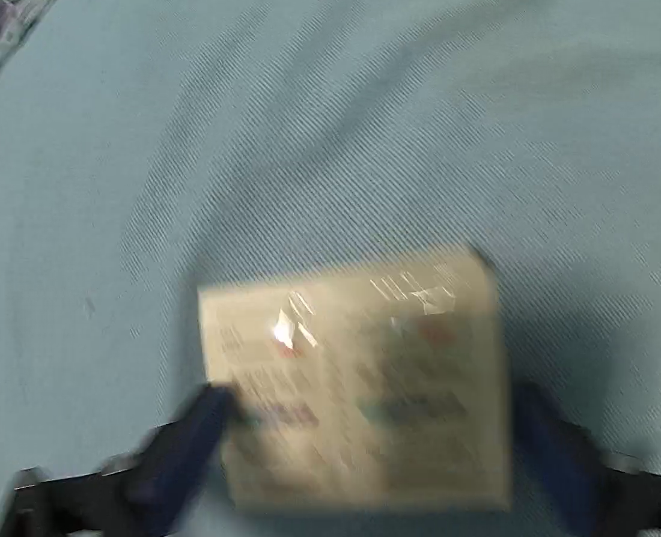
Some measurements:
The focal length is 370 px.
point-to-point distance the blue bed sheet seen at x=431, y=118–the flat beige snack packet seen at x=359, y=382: 8.2 cm
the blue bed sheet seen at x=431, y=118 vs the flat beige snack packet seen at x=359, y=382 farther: the blue bed sheet
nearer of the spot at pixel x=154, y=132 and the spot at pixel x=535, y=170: the spot at pixel x=535, y=170
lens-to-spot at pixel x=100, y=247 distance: 13.1 cm
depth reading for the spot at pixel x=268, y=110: 12.2 cm
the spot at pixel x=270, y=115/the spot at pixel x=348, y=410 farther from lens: the spot at pixel x=270, y=115
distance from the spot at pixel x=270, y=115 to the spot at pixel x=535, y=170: 9.0 cm
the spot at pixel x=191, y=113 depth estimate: 13.3 cm
